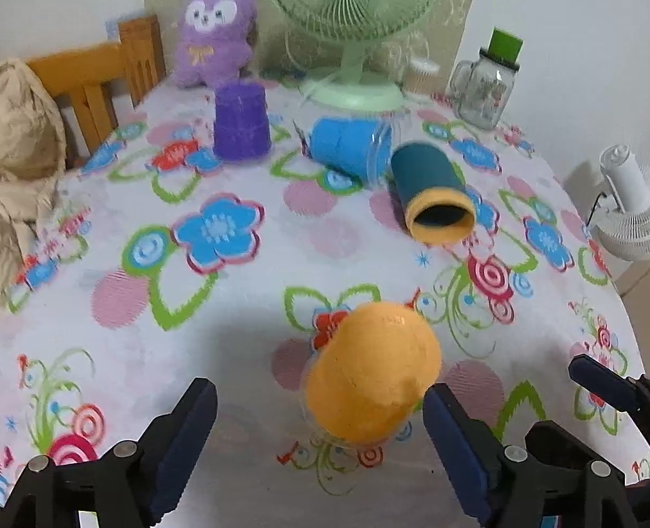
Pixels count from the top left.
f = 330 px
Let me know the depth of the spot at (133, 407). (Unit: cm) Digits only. 18.1
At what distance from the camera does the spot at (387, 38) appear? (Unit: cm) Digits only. 36.1
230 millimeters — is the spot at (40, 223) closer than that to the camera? Nope.
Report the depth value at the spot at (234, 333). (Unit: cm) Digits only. 22.6
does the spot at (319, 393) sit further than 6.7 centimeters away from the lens Yep.
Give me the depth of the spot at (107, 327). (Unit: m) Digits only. 0.214
